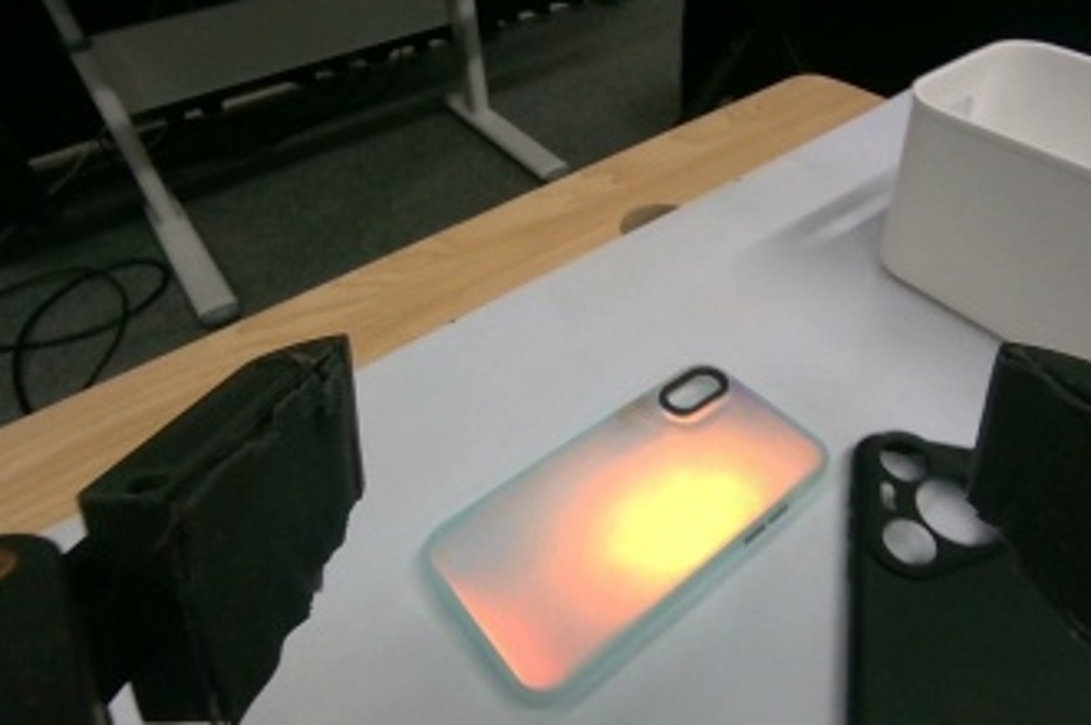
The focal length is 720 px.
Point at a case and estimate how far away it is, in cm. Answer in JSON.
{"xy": [627, 545], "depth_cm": 25.8}
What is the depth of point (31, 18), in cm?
146.8
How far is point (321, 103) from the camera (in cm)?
193.7
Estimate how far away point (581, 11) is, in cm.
239.9
